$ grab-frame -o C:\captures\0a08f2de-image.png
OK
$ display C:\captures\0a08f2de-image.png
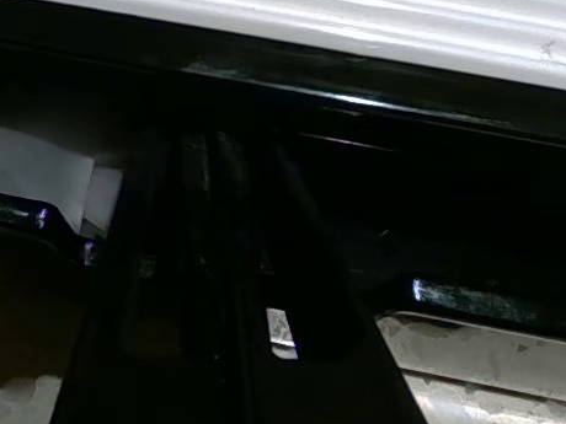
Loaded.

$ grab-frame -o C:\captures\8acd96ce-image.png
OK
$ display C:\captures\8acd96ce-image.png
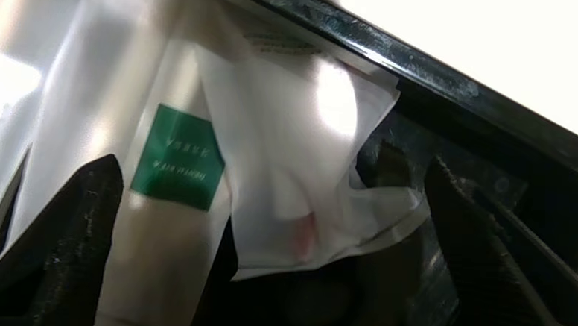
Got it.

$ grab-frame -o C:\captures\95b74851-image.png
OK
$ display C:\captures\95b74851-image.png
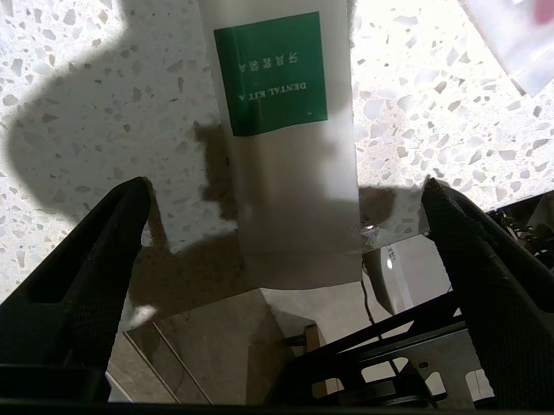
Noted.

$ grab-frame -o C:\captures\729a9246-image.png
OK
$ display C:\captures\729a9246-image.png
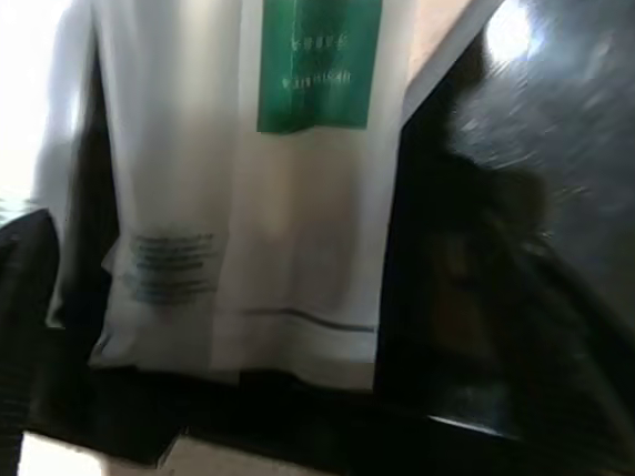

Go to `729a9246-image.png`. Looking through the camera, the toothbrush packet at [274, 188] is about 17.0cm away.
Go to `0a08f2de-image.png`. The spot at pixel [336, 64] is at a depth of 9.9cm.
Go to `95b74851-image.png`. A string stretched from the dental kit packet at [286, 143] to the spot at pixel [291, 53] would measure 2.4cm.
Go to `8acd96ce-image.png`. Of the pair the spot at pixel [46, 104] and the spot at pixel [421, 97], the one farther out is the spot at pixel [46, 104].
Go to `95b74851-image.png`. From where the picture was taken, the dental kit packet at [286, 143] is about 11.1cm away.
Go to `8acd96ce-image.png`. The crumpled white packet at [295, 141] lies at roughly 14.2cm from the camera.
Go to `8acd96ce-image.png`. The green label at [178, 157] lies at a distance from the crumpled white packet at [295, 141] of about 3.6cm.
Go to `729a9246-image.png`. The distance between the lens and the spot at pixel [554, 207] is 17.8cm.
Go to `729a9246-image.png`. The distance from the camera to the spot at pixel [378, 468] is 16.5cm.
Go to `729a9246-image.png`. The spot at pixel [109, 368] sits 17.0cm from the camera.
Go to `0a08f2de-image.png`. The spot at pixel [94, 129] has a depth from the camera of 11.1cm.
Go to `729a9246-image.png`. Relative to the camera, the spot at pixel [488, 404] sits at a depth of 19.4cm.
